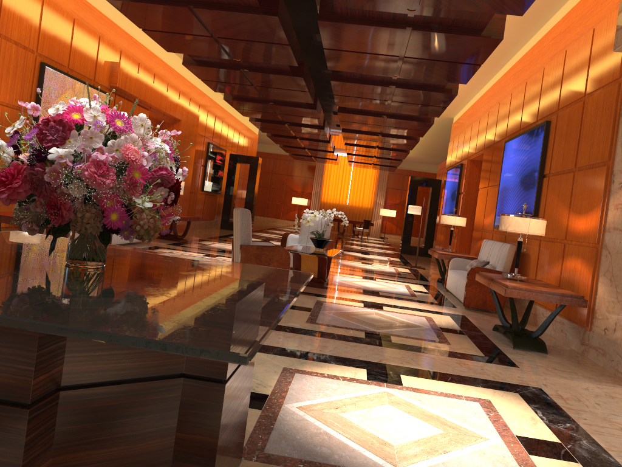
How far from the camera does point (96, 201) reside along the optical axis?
1.83m

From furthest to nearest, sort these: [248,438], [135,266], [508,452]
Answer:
[508,452] → [248,438] → [135,266]

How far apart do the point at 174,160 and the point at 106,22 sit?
26.9 ft

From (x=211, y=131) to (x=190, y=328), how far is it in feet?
49.3

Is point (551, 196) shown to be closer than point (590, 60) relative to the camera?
No

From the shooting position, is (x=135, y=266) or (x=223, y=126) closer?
(x=135, y=266)

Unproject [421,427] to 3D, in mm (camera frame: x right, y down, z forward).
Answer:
(585, 1135, 2841)

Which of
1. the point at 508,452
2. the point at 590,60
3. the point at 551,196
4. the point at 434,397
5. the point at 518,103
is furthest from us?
the point at 518,103

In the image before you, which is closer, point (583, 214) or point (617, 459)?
point (617, 459)

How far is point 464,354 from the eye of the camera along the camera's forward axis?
459 cm

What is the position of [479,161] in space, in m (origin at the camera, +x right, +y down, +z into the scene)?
(3.83, -1.15, 12.22)

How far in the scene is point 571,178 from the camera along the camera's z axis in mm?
5973

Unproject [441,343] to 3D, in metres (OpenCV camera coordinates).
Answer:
(1.19, 1.20, 4.90)

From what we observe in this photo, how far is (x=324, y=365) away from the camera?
12.3 ft

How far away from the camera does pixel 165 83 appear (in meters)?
12.0

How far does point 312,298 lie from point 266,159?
23.3 m

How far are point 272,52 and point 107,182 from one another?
6.63 m

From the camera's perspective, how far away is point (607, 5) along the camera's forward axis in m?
5.71

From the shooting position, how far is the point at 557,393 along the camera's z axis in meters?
3.79

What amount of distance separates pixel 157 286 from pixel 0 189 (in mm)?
610

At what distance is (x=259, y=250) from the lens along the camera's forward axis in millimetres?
5864

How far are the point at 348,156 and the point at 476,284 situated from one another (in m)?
14.5

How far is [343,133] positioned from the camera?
15242mm
